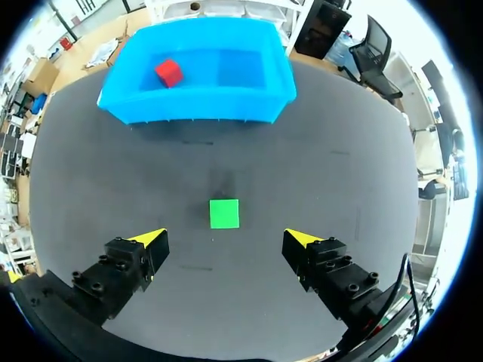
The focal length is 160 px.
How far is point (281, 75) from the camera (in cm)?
14.1
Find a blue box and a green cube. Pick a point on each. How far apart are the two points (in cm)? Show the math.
Blue box: pixel (197, 113), depth: about 17.8 cm
Green cube: pixel (224, 213), depth: about 15.4 cm
Gap in the image plane: about 11.6 cm
Depth gap = 17.8 - 15.4 = 2.4 cm
Distance = sqrt(gap in the image plane^2 + depth gap^2) = sqrt(11.6^2 + 2.4^2) = 11.8 cm
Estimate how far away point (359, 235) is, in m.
0.185
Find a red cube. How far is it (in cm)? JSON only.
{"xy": [170, 72], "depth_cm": 17.2}
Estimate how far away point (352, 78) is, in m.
1.028
